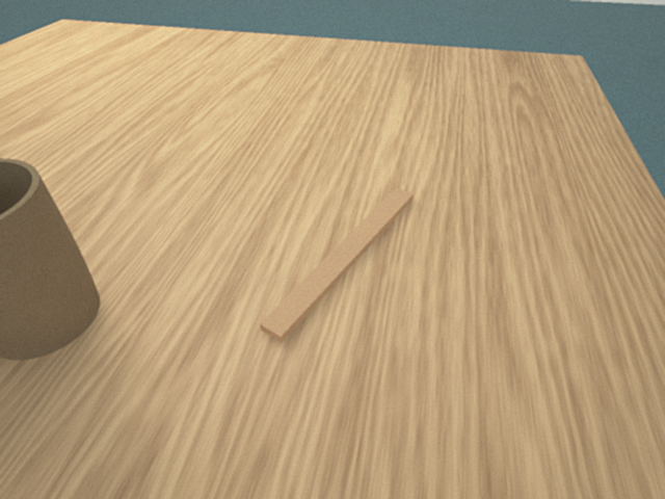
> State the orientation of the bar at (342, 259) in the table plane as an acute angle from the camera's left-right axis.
56 deg.
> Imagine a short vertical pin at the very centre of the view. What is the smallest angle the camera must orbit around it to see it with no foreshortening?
43 deg.
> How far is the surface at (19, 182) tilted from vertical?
0 deg.
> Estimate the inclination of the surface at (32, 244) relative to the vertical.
0 deg.
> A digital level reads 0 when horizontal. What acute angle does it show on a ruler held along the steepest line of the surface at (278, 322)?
0 deg.
